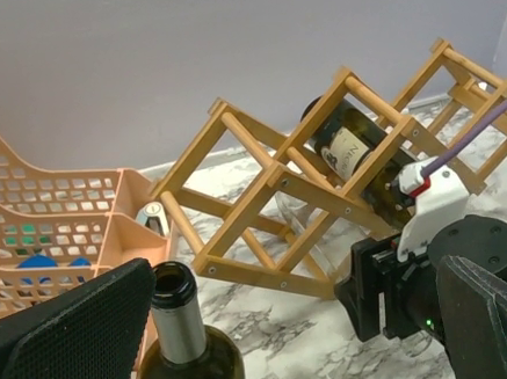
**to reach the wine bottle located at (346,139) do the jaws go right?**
Yep

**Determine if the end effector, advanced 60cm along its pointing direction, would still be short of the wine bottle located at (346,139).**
Nope

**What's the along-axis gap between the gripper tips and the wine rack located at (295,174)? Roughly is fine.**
0.22m

